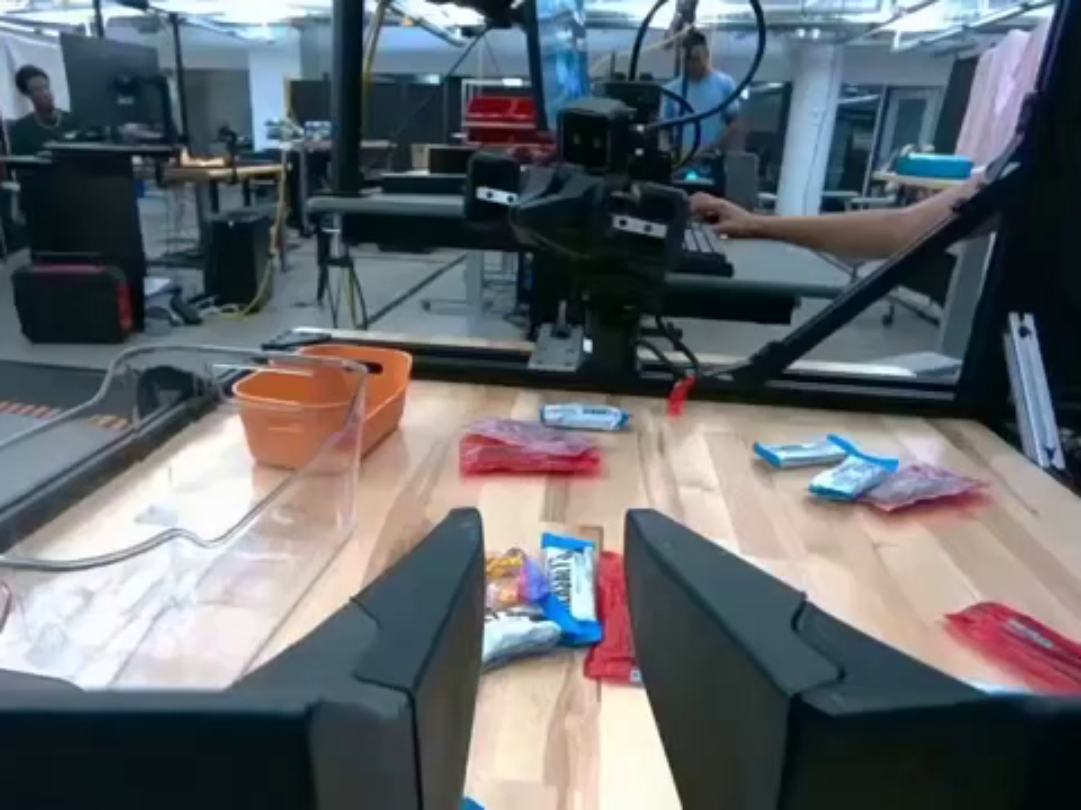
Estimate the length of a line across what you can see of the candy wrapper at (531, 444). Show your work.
True span ≈ 11.0 cm
Opposite edges: (460, 446), (593, 444)
Span in the image = √((593 - 460)² + (446 - 444)²) = 133 px
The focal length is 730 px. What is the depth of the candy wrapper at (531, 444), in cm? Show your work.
Depth = focal length · true span / span in the image = 730 · 11.0 / 133 = 60.4 cm
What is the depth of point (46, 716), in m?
0.035
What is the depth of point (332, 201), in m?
1.136
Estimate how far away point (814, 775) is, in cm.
5.6
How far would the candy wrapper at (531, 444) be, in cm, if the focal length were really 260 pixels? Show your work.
Depth = focal length · true span / span in the image = 260 · 11.0 / 133 = 21.5 cm
